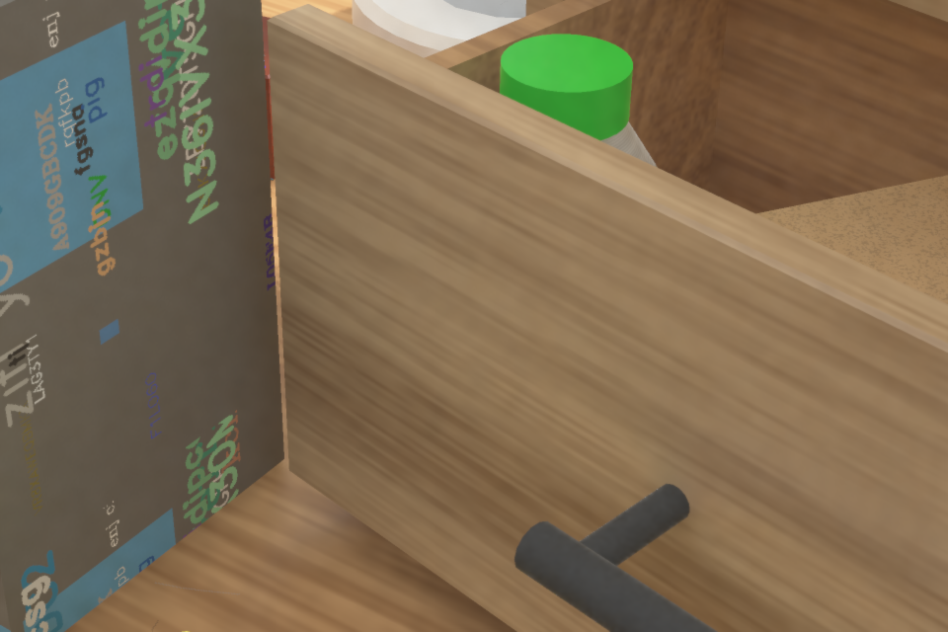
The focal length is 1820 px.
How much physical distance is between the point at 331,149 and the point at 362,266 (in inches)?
1.09

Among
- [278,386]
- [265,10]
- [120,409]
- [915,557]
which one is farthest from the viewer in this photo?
[265,10]

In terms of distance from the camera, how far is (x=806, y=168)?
0.509 m

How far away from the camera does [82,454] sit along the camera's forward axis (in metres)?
0.422

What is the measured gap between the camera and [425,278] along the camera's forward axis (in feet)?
1.291

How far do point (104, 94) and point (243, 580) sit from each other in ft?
0.442

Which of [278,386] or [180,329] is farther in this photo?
[278,386]

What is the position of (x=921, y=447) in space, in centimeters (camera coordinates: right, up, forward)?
(7.6, -2.2, 30.9)

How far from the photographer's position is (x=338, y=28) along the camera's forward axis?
394 mm

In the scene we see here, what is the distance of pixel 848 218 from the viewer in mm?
426

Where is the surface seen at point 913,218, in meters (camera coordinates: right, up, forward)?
(0.103, 0.023, 0.427)

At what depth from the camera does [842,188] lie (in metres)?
0.502

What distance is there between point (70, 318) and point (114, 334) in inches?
0.65

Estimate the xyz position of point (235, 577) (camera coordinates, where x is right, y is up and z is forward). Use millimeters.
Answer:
(-60, -66, 457)

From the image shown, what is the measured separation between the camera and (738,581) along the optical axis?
357mm

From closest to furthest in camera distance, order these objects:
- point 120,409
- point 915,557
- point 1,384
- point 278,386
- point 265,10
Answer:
point 915,557 → point 1,384 → point 120,409 → point 278,386 → point 265,10

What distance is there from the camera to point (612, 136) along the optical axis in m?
0.412

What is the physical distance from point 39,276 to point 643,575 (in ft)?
0.470

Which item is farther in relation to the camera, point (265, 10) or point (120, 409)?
point (265, 10)

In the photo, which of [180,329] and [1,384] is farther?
[180,329]

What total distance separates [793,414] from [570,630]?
0.328ft

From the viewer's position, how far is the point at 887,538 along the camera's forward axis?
32.3cm

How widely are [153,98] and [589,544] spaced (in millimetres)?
142
